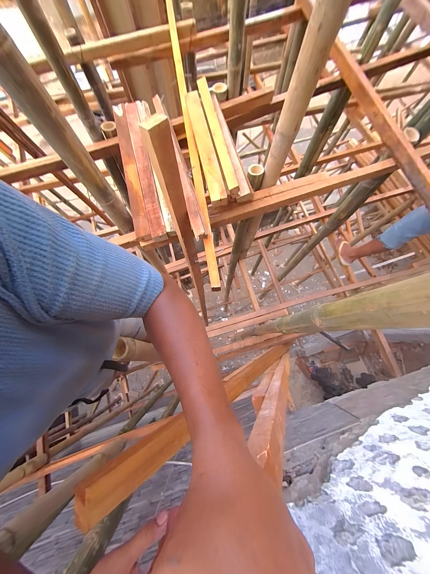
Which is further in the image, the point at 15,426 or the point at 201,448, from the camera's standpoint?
the point at 15,426

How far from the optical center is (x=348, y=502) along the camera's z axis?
1.018 feet

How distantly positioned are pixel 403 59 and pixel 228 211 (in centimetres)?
140.7

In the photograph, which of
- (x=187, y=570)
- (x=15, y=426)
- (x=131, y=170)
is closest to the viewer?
(x=187, y=570)

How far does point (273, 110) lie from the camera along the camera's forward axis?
1.08 m

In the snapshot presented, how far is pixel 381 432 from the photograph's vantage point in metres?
0.44

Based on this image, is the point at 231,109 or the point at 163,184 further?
the point at 231,109

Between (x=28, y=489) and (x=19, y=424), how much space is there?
252.4 centimetres

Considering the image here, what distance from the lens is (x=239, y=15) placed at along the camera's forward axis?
0.72 metres

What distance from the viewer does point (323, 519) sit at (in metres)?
0.30

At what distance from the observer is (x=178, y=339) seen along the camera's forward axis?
0.810 feet

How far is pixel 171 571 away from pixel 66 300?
0.698 ft

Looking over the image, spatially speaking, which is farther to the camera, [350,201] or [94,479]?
[350,201]

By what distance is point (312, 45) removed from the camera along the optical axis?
0.45 meters

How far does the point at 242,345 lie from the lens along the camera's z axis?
1.42 meters

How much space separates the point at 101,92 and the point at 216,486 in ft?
6.98

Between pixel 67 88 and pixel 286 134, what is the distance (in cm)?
87.2

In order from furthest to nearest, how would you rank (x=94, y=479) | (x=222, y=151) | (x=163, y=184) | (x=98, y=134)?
(x=98, y=134) > (x=222, y=151) > (x=163, y=184) > (x=94, y=479)

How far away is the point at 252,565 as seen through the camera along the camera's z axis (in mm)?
107

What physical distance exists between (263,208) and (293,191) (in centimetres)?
16.8

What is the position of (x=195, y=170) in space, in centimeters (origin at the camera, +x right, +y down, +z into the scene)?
(-7.4, -44.8, 74.5)

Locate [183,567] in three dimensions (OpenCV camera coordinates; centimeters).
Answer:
(-1.8, 16.1, 11.1)

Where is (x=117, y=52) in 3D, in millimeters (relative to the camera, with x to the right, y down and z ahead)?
(-597, -1436, 1180)
